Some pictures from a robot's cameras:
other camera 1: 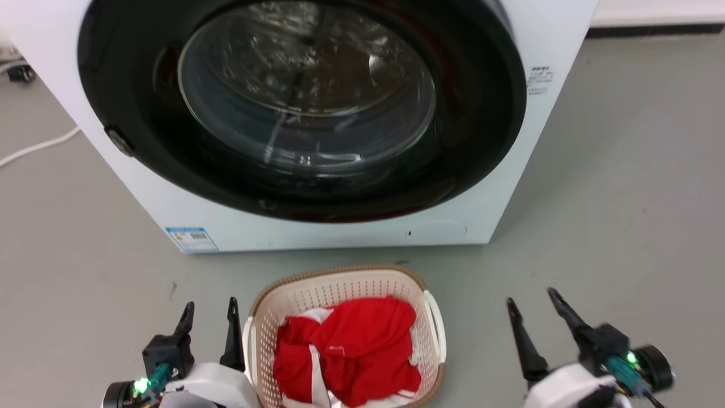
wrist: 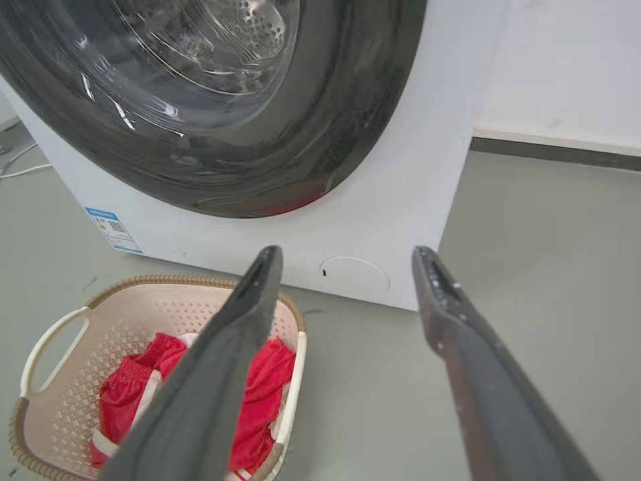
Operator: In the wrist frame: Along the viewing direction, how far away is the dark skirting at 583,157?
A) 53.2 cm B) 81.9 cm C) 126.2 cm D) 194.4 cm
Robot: B) 81.9 cm
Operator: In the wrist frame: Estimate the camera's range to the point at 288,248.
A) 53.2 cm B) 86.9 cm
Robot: A) 53.2 cm
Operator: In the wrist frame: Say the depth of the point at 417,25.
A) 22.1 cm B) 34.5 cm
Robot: A) 22.1 cm
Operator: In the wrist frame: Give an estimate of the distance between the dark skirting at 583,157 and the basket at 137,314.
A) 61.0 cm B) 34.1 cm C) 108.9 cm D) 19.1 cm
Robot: C) 108.9 cm
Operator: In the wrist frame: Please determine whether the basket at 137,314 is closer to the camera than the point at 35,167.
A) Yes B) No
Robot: A) Yes
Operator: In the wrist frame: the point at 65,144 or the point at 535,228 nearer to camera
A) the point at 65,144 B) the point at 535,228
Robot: A) the point at 65,144
